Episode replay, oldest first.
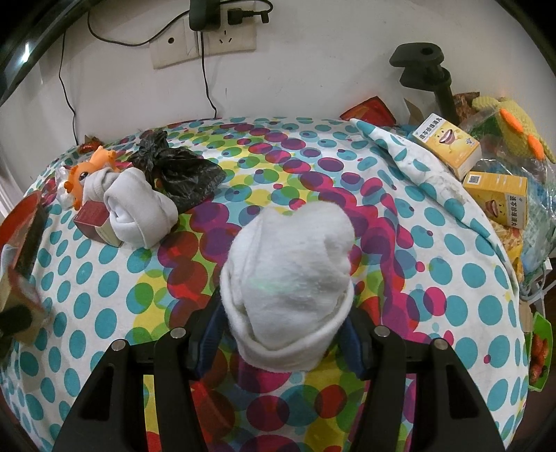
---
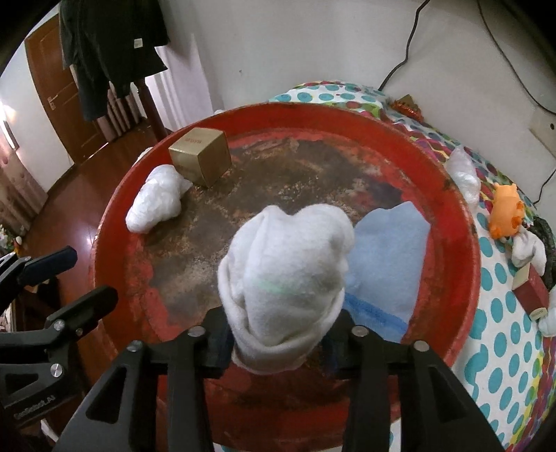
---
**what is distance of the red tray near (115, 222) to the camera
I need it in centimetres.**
15.6 cm

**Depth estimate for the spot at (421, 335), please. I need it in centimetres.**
11.1 cm

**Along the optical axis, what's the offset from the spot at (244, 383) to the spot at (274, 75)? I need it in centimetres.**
35.7 cm

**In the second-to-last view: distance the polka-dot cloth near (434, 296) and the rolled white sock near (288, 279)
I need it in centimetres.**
12.2 cm

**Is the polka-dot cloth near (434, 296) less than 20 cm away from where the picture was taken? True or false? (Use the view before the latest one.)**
True

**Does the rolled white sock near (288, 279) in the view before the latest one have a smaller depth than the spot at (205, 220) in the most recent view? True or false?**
True

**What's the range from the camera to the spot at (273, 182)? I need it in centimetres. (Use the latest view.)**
20.5 cm

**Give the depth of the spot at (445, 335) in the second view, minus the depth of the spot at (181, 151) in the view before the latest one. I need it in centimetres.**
-9.0 cm

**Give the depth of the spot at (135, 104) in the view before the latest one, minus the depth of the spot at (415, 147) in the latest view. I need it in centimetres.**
10.0 cm

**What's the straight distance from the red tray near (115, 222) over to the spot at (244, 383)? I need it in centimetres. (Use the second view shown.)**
17.3 cm

